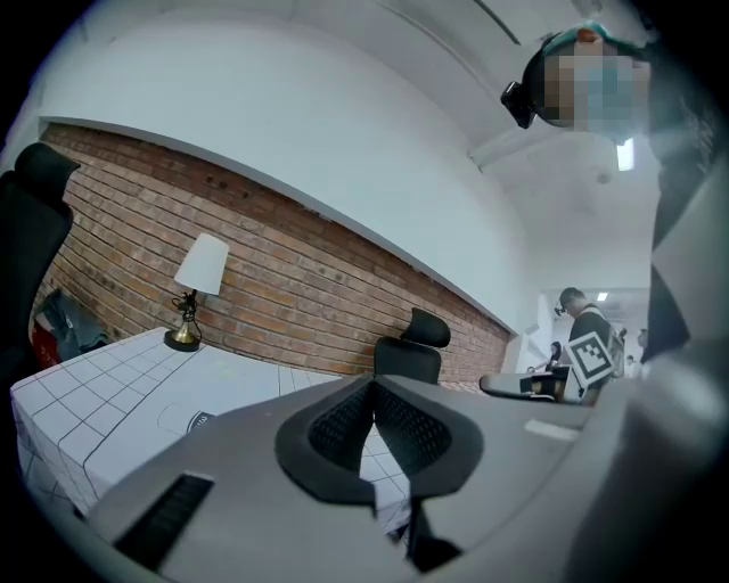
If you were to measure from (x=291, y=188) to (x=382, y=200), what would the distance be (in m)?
0.412

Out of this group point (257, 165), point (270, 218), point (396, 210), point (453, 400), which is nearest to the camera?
point (453, 400)

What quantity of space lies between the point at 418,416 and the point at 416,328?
0.774 meters

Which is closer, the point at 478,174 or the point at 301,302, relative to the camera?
the point at 301,302

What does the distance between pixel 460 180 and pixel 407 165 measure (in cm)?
60.9

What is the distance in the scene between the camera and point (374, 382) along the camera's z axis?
9.9 cm

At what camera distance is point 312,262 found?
74.7 centimetres

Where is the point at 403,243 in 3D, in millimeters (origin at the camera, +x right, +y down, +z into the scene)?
(186, -239, 822)

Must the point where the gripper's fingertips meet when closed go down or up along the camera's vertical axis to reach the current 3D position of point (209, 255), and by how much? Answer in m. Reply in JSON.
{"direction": "up", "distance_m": 0.166}

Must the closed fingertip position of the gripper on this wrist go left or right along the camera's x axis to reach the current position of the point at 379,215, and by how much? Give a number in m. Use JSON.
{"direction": "right", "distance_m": 0.055}

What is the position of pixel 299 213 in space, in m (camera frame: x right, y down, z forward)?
(-0.304, -0.354, 0.714)

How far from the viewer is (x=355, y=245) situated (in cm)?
85.0

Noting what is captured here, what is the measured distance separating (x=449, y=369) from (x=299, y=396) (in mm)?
1465

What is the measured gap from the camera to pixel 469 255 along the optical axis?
3.688 feet

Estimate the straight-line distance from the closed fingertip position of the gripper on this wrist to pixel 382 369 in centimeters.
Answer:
71.4

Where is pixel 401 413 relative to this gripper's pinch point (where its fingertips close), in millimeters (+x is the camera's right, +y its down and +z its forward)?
(10, 10, -33)

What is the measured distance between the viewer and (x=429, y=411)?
0.062 meters

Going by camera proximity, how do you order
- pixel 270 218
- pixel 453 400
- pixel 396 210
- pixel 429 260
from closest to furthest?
pixel 453 400
pixel 270 218
pixel 396 210
pixel 429 260

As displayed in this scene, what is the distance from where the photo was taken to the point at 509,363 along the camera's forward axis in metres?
1.797

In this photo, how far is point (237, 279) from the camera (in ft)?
1.955

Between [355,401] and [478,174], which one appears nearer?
[355,401]

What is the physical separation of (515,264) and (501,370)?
4.565ft

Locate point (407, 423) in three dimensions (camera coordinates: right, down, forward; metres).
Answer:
(0.020, 0.065, 0.072)

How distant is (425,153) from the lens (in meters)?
0.944

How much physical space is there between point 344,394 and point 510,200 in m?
2.934

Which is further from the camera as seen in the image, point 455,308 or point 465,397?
point 455,308

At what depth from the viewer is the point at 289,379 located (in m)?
0.561
